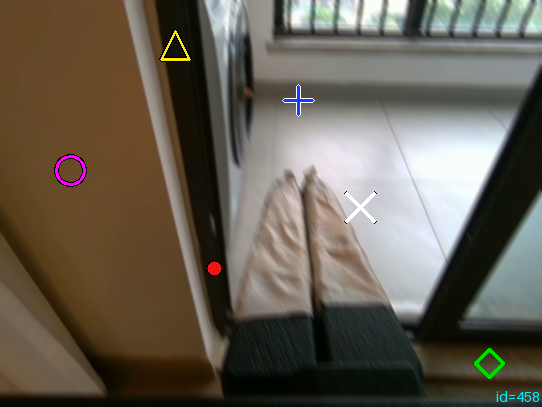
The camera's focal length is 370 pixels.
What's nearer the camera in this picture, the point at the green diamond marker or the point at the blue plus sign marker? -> the point at the green diamond marker
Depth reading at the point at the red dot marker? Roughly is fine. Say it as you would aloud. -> seven hundred sixty-seven millimetres
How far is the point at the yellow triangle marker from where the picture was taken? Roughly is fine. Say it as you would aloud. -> four hundred seventy-two millimetres
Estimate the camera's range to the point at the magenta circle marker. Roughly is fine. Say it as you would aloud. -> four hundred ninety-seven millimetres
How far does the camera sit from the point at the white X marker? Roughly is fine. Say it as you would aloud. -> one thousand four hundred fifty-five millimetres
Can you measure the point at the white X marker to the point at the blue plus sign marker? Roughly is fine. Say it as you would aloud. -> eight hundred ninety-six millimetres
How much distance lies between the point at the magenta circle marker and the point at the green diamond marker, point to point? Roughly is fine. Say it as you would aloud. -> one thousand thirty-seven millimetres
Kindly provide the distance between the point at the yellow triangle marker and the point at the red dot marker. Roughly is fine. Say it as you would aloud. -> four hundred fifty millimetres
